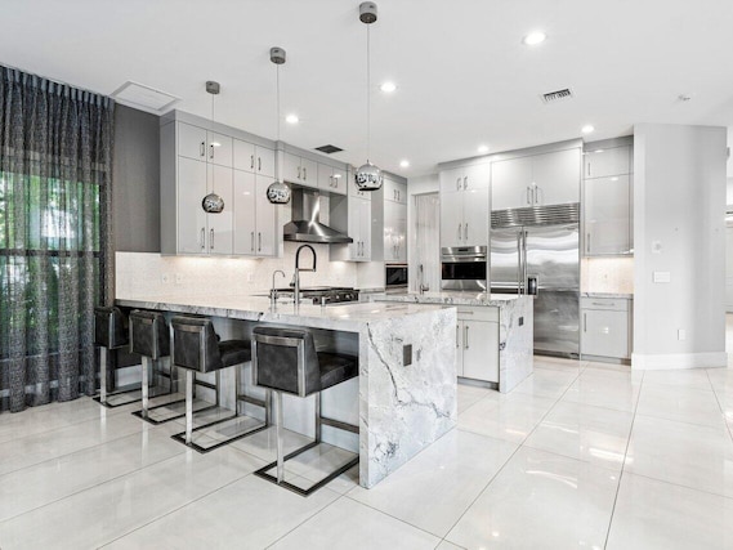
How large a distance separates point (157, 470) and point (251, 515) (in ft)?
2.65

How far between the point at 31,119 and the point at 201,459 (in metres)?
3.27

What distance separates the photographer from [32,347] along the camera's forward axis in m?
3.58

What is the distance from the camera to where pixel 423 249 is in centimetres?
770

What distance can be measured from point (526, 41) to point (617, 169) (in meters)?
3.04

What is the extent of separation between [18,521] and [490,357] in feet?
11.5

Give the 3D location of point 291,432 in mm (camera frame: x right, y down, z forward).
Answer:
(-542, 1143, 3001)

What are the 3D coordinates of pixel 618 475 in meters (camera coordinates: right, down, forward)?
(1.44, 1.15, 2.33)

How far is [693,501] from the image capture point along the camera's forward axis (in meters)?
2.06

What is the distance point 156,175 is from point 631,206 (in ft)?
18.8

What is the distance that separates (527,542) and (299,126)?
4550 millimetres

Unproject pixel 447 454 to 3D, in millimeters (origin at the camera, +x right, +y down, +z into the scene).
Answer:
(519, 1142, 2621)

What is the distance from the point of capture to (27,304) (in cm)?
353

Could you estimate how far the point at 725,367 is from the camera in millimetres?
4850

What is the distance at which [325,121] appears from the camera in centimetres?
476

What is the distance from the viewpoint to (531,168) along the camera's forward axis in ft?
18.8

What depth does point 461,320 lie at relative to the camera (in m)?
4.15

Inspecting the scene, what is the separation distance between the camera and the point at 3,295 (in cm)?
340

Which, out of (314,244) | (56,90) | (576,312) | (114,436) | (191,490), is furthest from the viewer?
(314,244)

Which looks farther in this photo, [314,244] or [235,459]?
[314,244]

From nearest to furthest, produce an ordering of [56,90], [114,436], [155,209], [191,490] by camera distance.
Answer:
[191,490] → [114,436] → [56,90] → [155,209]

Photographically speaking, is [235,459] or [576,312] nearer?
[235,459]
